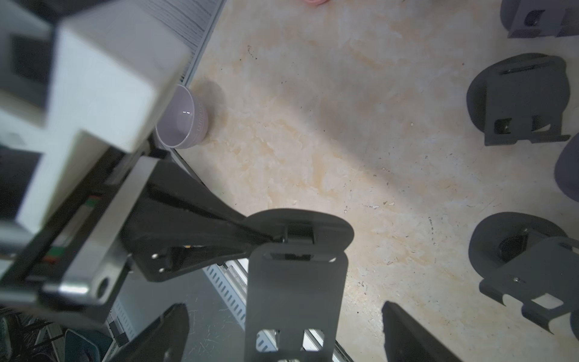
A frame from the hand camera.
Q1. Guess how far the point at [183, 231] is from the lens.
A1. About 10.4 cm.

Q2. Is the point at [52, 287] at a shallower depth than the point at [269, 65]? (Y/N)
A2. Y.

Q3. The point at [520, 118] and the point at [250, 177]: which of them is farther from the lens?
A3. The point at [250, 177].

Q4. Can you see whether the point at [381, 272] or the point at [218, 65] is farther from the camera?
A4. The point at [218, 65].

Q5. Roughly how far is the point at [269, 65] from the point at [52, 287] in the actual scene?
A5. About 39.8 cm.

